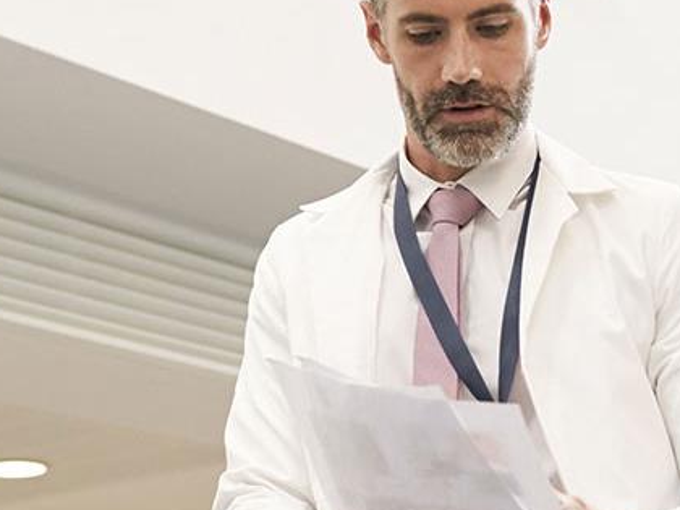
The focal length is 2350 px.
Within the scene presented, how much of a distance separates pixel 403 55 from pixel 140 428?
3566 mm

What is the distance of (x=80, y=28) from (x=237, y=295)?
1283 mm

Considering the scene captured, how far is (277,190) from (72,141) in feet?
1.74

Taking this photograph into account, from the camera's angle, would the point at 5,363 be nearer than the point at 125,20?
No

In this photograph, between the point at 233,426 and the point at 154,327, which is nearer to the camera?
the point at 233,426

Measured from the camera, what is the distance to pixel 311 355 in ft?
7.16

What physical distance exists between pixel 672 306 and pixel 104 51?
6.73 ft

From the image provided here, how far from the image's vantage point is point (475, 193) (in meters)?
2.21

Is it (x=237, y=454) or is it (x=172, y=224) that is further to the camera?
(x=172, y=224)

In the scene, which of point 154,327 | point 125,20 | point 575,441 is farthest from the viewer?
point 154,327

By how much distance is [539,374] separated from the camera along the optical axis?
6.87 ft

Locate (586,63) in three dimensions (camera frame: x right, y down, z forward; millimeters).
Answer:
(566, -438, 5369)

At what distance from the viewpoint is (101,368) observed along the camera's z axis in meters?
4.92

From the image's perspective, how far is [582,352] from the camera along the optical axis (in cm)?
209

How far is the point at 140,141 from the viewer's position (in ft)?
14.5

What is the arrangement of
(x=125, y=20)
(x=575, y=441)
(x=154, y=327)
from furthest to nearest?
(x=154, y=327), (x=125, y=20), (x=575, y=441)

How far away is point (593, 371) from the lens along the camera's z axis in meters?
2.08

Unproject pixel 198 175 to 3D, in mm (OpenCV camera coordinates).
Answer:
(-279, -157, 4647)

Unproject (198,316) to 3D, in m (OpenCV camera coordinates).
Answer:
(-0.30, 0.13, 4.97)

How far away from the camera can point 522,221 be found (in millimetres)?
2200

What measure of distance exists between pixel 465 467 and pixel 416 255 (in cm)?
48

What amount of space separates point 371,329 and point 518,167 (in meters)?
0.22

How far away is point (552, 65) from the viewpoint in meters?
5.22
